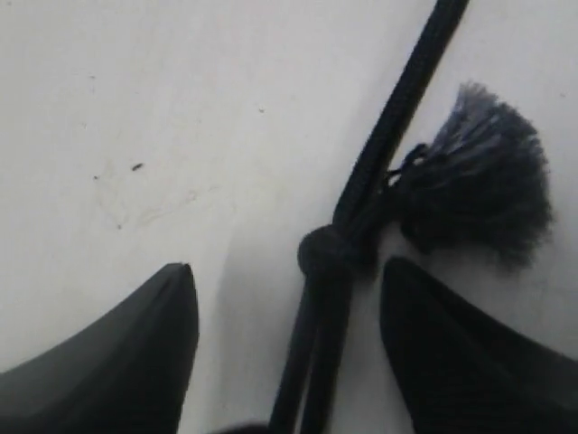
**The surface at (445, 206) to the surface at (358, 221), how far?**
Approx. 0.9 inches.

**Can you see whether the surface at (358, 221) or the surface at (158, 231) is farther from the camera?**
The surface at (158, 231).

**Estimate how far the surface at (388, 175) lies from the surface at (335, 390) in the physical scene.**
Approx. 2.6 inches.

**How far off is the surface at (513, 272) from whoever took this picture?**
Approx. 4.6 inches.

